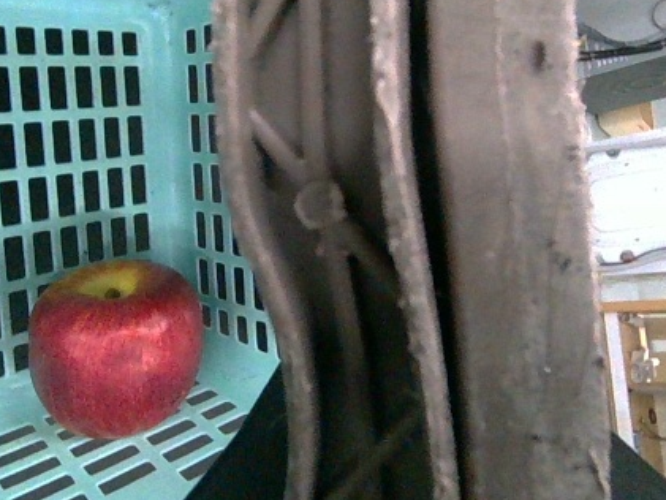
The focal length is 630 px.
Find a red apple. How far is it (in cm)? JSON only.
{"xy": [116, 344], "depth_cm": 26.8}
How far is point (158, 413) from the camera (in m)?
0.281
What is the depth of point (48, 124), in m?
0.309
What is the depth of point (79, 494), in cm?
26.1
